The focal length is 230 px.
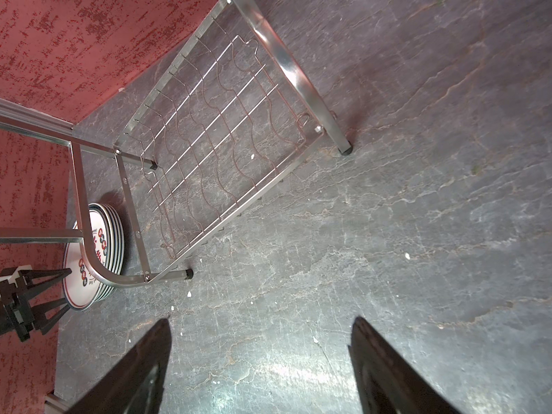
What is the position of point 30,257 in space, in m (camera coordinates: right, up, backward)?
(-0.687, -0.132, -0.593)

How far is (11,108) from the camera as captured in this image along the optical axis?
0.585 m

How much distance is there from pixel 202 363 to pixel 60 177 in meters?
0.731

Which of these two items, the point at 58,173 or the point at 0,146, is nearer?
the point at 0,146

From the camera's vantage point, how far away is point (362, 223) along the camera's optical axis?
11.00 inches

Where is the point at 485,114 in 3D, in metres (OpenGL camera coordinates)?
(0.201, 0.084, -0.241)

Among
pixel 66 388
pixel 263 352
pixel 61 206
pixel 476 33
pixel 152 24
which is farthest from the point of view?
pixel 61 206

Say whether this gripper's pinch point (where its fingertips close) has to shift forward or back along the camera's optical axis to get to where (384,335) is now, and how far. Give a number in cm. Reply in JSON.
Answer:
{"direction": "forward", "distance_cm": 16.3}

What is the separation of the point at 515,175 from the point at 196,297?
1.365ft

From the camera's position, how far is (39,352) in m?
0.585

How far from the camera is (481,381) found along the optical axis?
0.734 feet

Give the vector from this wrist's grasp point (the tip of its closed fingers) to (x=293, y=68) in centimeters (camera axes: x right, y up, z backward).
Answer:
(2.0, 14.9, -8.3)

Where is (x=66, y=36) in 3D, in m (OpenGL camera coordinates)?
(-0.435, 0.331, -0.440)

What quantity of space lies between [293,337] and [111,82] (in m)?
0.706

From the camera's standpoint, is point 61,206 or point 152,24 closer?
point 152,24

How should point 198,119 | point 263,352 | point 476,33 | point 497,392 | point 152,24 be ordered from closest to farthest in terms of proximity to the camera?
point 497,392
point 476,33
point 263,352
point 198,119
point 152,24

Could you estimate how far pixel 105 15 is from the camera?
41.6cm

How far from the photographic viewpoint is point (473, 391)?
225 millimetres

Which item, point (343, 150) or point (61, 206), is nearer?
point (343, 150)

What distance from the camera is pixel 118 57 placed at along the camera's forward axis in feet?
1.678

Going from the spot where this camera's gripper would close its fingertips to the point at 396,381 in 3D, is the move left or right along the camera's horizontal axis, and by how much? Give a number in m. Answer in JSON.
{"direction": "right", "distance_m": 0.041}

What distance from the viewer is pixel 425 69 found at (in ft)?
0.876

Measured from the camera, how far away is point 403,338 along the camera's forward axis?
251 millimetres

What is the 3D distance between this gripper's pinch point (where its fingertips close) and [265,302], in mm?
240

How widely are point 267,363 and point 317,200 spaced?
0.694ft

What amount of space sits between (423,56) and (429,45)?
12mm

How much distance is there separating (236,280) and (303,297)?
0.106m
